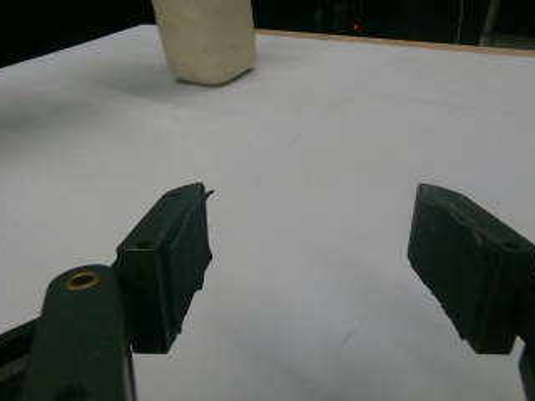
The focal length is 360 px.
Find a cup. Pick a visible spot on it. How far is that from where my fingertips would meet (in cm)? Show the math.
Where the fingertips would meet: at (309, 221), depth ≈ 11.2 cm
Cup: at (204, 37), depth ≈ 34.5 cm
Ahead = object depth - fingertip depth = 34.5 - 11.2 = 23.3 cm
Right of the fingertips ≈ -8.1 cm
Down from the fingertips ≈ -16.2 cm
Distance = sqrt(ahead^2 + right^2 + down^2) = sqrt(23.3^2 + (-8.1)^2 + (-16.2)^2) = 29.5 cm
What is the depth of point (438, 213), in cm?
8.9
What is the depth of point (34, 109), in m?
0.373
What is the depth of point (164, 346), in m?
0.075
